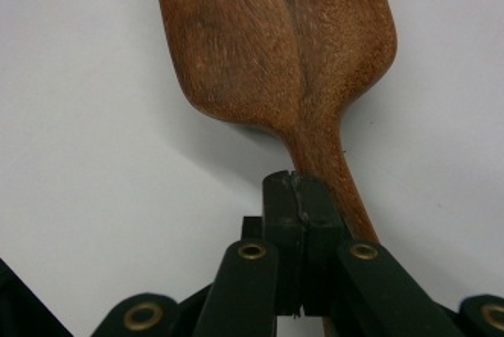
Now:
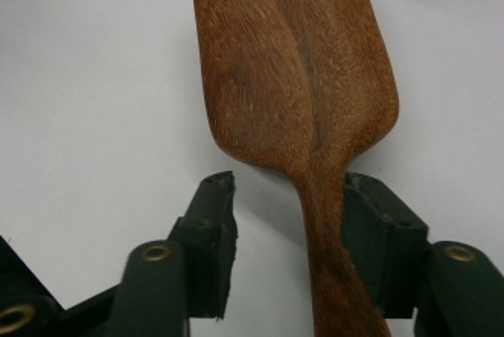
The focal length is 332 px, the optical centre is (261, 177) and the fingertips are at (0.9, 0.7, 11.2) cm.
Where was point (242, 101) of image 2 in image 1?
[214, 47]
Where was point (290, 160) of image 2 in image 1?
[276, 112]
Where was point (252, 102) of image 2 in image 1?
[225, 47]
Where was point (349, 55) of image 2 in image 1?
out of view
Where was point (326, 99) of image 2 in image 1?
[313, 36]
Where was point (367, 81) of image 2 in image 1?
[359, 11]
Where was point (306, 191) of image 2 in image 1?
[298, 146]
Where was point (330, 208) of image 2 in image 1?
[327, 163]
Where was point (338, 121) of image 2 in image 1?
[329, 60]
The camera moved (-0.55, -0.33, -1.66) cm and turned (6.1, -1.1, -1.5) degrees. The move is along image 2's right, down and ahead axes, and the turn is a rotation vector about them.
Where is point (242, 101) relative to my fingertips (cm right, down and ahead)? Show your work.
Match in image 1: (214, 47)
Lens distortion: small
With the camera's turn undone = (214, 47) rotated by (-6.1, 1.1, 1.5) degrees = (225, 85)
Disparity in x = 225 − 242 = -17 px
Pixels from centre = 225 − 261 = -36 px
Depth = (focal length × move right − pixels from centre × move ahead) ÷ disparity = (332 × (-0.55) − (-36) × (-1.66)) ÷ (-17) = (-182.6 − 59.76) ÷ (-17) = -242.36 ÷ (-17) = 14.3 cm
Right of the camera = (x − centre x) × depth ÷ focal length = (242 − 261) × 14.3 ÷ 332 = -0.8 cm
Down from the camera = (y − centre y) × depth ÷ focal length = (101 − 177) × 14.3 ÷ 332 = -3.3 cm
From the fingertips = (right, down, depth) − fingertips = (-0.8, -3.3, 14.3) − (0.9, 0.7, 11.2) = (-1.7, -4.0, 3.1) cm
Is that point where the fingertips would close? no
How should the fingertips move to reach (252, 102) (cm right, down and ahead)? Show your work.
Match in image 1: (225, 47)
Lens distortion: small
With the camera's turn undone = (225, 47) rotated by (-6.1, 1.1, 1.5) degrees = (235, 86)
Disparity in x = 235 − 252 = -17 px
Pixels from centre = 235 − 261 = -26 px
Depth = (focal length × move right − pixels from centre × move ahead) ÷ disparity = (332 × (-0.55) − (-26) × (-1.66)) ÷ (-17) = (-182.6 − 43.16) ÷ (-17) = -225.76 ÷ (-17) = 13.3 cm
Right of the camera = (x − centre x) × depth ÷ focal length = (252 − 261) × 13.3 ÷ 332 = -0.4 cm
Down from the camera = (y − centre y) × depth ÷ focal length = (102 − 177) × 13.3 ÷ 332 = -3.0 cm
From the fingertips = (right, down, depth) − fingertips = (-0.4, -3.0, 13.3) − (0.9, 0.7, 11.2) = (-1.3, -3.7, 2.1) cm
Is that point where the fingertips would close? no
